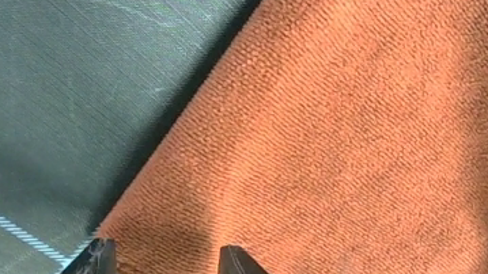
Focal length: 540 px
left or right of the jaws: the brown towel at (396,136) right
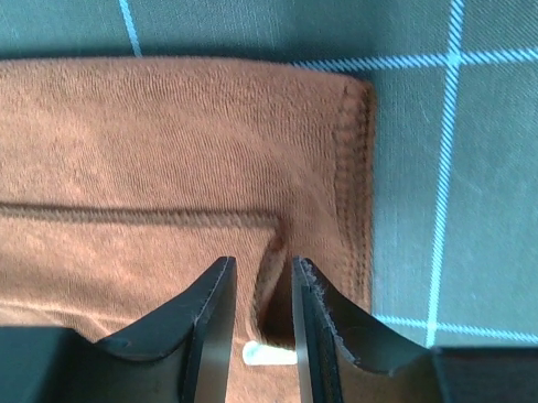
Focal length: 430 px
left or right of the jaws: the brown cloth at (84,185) left
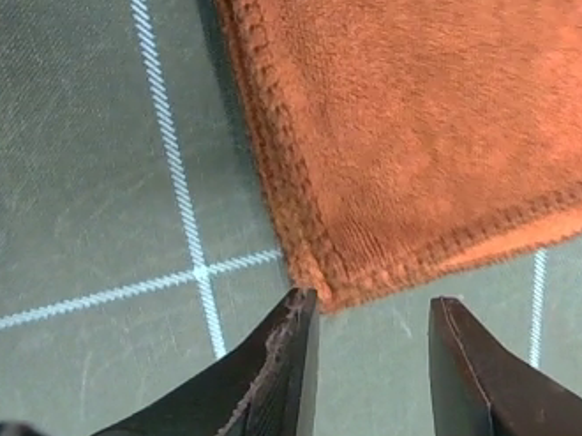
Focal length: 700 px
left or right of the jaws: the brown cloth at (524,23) right
